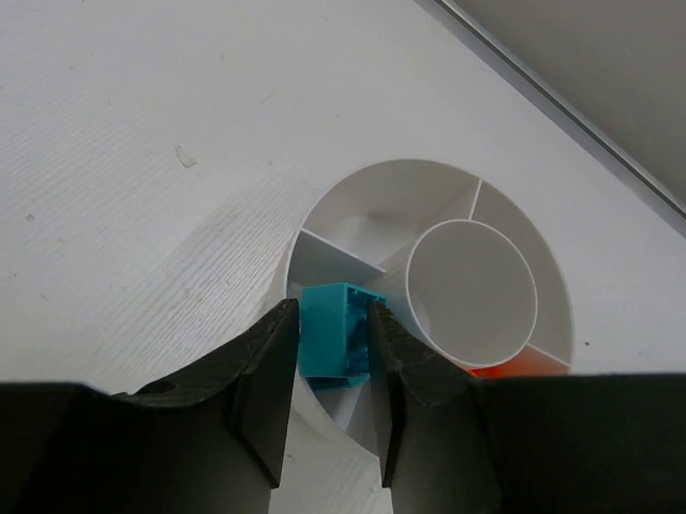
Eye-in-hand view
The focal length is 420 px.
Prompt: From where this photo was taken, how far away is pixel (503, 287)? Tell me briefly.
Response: About 190 millimetres from the camera.

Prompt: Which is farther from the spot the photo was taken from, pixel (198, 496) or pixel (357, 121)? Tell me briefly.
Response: Pixel (357, 121) is more distant.

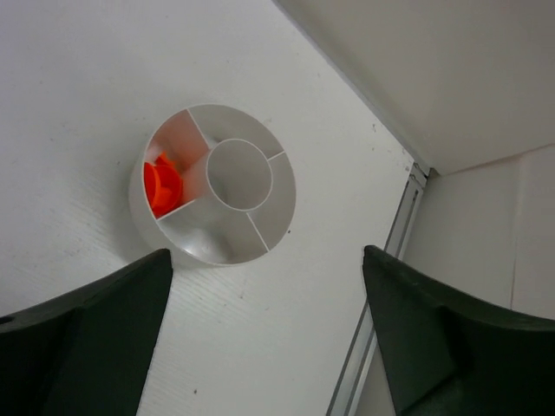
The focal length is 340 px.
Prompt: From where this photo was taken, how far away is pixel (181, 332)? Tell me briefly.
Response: About 348 millimetres from the camera.

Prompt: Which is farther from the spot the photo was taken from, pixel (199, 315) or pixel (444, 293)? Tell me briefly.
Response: Pixel (199, 315) is more distant.

